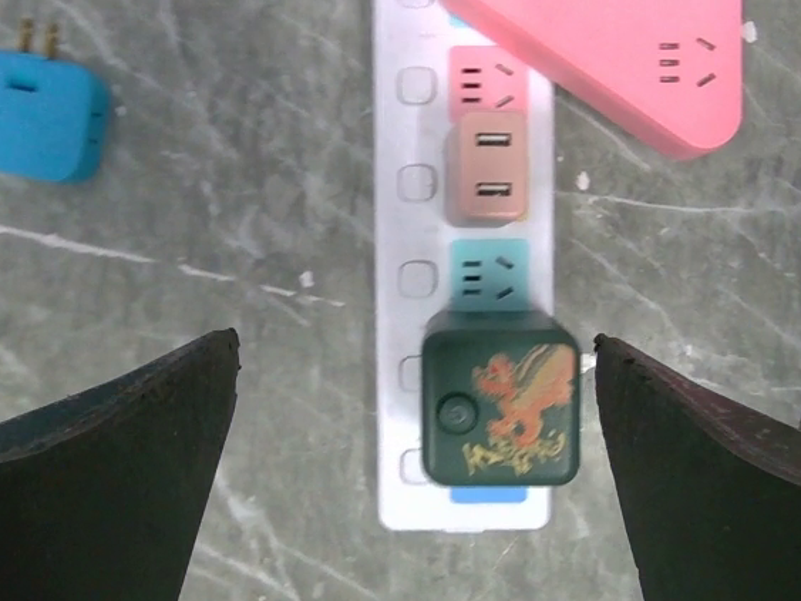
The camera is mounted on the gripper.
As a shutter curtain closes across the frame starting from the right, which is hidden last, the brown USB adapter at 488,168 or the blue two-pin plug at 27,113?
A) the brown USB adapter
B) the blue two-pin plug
B
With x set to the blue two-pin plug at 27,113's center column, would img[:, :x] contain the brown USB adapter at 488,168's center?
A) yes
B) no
B
